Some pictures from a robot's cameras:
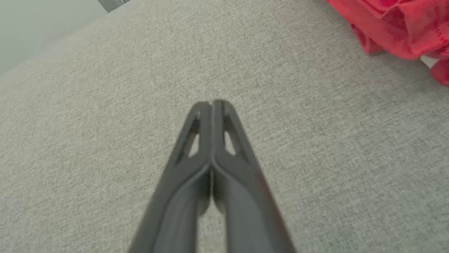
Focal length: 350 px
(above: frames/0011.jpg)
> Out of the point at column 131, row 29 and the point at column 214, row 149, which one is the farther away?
point at column 131, row 29
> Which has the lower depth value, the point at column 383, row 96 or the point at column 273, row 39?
point at column 383, row 96
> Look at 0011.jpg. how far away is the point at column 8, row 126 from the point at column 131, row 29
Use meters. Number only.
0.153
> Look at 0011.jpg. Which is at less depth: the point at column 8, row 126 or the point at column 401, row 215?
point at column 401, row 215
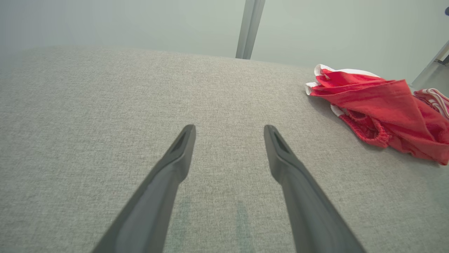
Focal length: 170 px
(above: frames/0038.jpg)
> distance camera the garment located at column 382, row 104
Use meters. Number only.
0.209
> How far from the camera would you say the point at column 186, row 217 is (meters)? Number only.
0.137
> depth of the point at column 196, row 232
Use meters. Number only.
0.131
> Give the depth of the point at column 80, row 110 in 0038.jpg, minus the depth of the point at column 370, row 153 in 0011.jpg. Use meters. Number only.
0.031
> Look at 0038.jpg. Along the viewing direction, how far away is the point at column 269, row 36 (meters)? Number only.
0.682
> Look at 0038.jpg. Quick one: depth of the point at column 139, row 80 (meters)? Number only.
0.261
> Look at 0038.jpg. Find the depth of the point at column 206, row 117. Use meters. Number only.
0.219
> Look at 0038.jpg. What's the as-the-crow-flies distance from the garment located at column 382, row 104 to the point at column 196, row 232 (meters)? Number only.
0.258
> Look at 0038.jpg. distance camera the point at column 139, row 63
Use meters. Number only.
0.306
